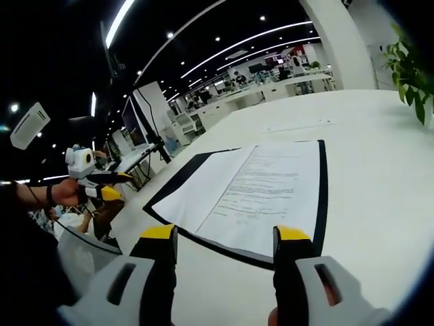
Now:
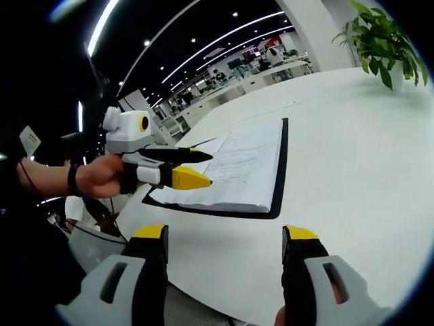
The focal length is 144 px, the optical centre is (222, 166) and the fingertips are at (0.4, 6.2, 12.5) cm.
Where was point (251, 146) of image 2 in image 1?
[285, 171]
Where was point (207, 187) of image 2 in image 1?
[227, 219]
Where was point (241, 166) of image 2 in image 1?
[272, 198]
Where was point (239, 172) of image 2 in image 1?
[270, 207]
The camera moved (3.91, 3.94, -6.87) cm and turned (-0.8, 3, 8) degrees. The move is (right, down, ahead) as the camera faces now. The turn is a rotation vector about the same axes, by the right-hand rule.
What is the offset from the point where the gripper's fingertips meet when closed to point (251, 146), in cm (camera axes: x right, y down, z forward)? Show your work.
In image 1: (285, 171)
Lens distortion: too large to triangulate
Depth ≈ 34.2 cm
Right of the camera ≈ 7.2 cm
Down from the camera ≈ -4.9 cm
From the fingertips = (right, down, depth) - fingertips = (7.2, -4.9, 34.2) - (0.4, 6.2, 12.5) = (6.8, -11.1, 21.7) cm
Between the fingers? no
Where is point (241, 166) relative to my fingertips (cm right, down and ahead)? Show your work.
In image 1: (272, 198)
Lens distortion: too large to triangulate
Depth ≈ 29.8 cm
Right of the camera = (x - centre x) × depth / focal length = (241 - 222) × 29.8 / 144 = 3.9 cm
Down from the camera = (y - centre y) × depth / focal length = (166 - 166) × 29.8 / 144 = 0.0 cm
From the fingertips = (right, down, depth) - fingertips = (3.9, 0.0, 29.8) - (0.4, 6.2, 12.5) = (3.5, -6.2, 17.3) cm
Between the fingers? no
